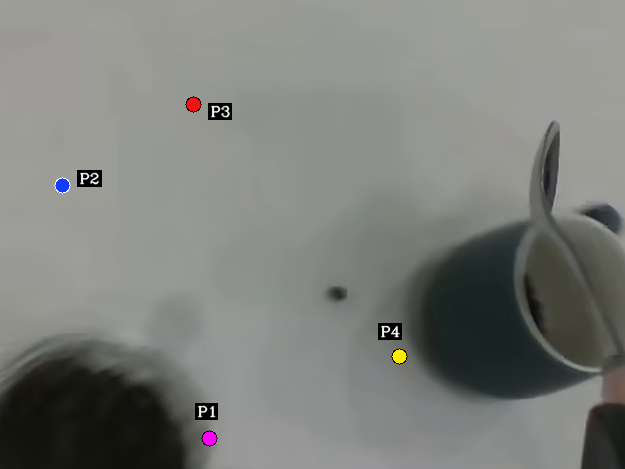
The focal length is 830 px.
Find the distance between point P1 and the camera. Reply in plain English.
The distance between the lens and point P1 is 0.397 metres.

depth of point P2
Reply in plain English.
The depth of point P2 is 0.404 metres.

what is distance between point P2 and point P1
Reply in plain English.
Taking depth into account, point P2 and point P1 are 0.139 metres apart.

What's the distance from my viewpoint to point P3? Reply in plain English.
The distance between the lens and point P3 is 0.445 metres.

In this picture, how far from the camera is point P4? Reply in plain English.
Looking through the camera, point P4 is about 0.451 metres away.

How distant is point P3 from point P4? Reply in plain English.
As the crow flies, point P4 to point P3 is 0.175 metres.

